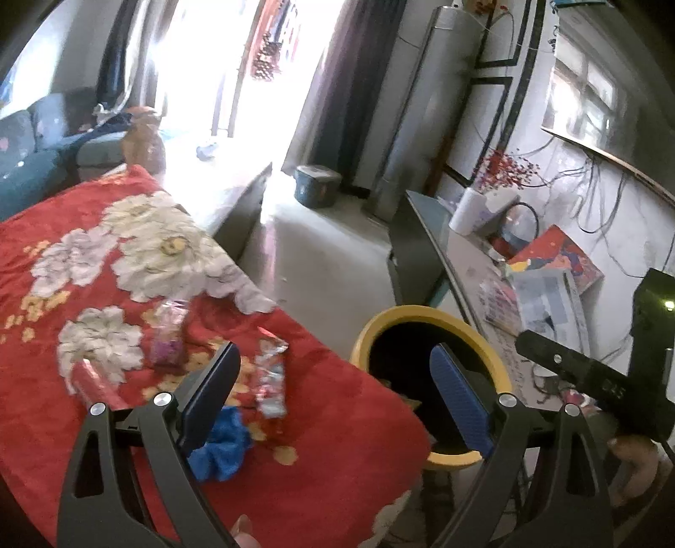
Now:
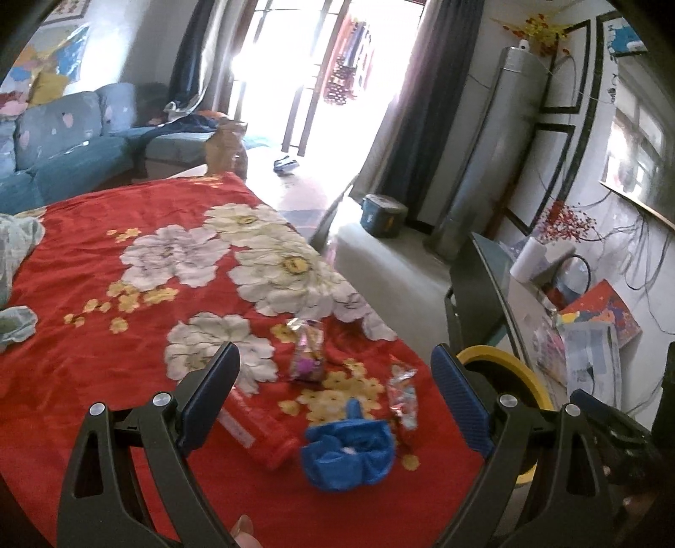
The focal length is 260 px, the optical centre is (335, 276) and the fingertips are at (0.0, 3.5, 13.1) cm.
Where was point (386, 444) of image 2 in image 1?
[235, 435]
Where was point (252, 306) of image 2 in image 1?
[129, 295]
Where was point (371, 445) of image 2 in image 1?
[220, 436]
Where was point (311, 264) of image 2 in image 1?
[190, 242]
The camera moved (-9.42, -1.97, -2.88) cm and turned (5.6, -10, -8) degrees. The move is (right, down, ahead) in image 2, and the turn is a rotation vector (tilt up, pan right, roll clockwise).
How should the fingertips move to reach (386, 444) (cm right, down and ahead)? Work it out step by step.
In image 1: (235, 435)
Lens distortion: too large to triangulate
Depth by eye ≈ 16.4 cm
Right of the camera ≈ 3.8 cm
Down from the camera ≈ 12.7 cm
Offset = (right, down, depth) − fingertips = (3.8, 12.7, 16.4) − (0.0, 3.5, 13.1) = (3.8, 9.2, 3.3) cm
Between the fingers? no
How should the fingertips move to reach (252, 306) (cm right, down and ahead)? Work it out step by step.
In image 1: (129, 295)
Lens distortion: too large to triangulate
Depth by eye ≈ 27.8 cm
Right of the camera ≈ -9.2 cm
Down from the camera ≈ 3.3 cm
Offset = (right, down, depth) − fingertips = (-9.2, 3.3, 27.8) − (0.0, 3.5, 13.1) = (-9.2, -0.2, 14.7) cm
Between the fingers? no
